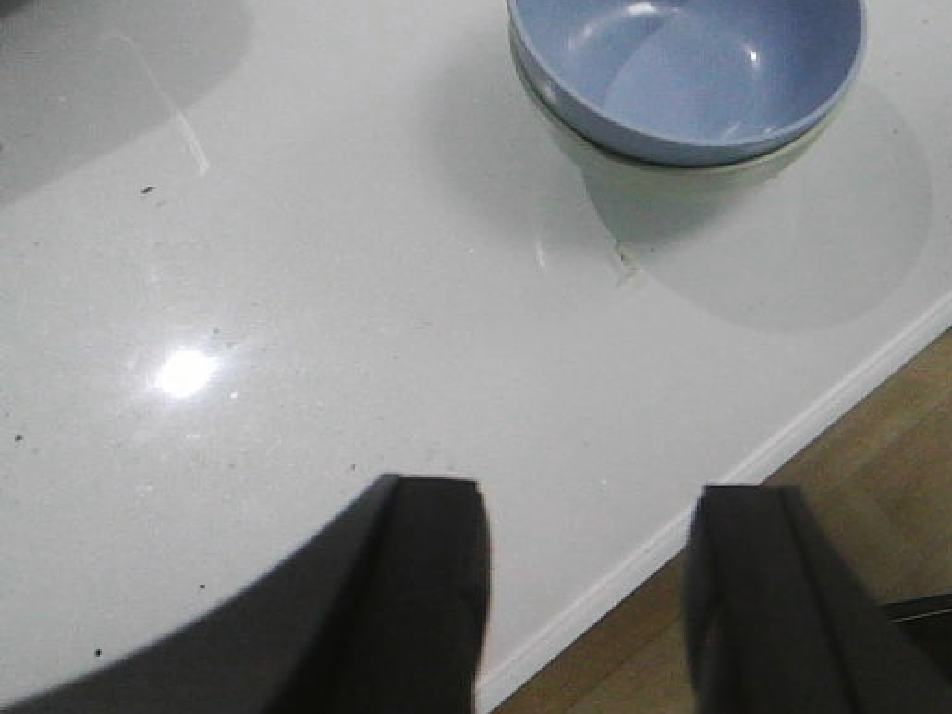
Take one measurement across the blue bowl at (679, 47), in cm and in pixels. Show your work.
Actual size ~ 12.5 cm
Opposite edges: (516, 49), (862, 49)
Size in pixels = 862 - 516 = 346 px
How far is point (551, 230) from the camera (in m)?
0.374
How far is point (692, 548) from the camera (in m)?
0.108
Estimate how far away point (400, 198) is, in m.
0.380
